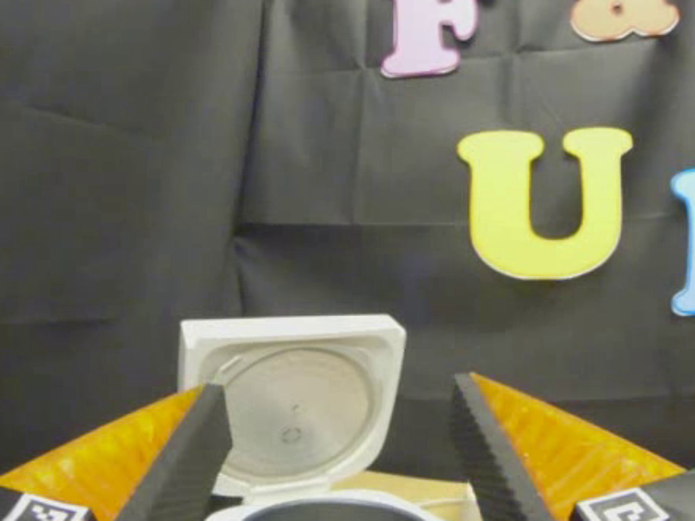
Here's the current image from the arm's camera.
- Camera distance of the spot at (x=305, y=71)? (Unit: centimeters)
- 126.9 centimeters
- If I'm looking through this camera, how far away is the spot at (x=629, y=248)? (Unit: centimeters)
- 87.1 centimeters
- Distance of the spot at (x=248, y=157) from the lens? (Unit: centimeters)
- 131.5 centimeters
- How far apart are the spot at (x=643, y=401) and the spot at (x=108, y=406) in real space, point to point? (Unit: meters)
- 1.069 meters
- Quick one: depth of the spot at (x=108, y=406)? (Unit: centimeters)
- 94.2 centimeters
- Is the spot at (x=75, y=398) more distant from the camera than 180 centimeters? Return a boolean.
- false
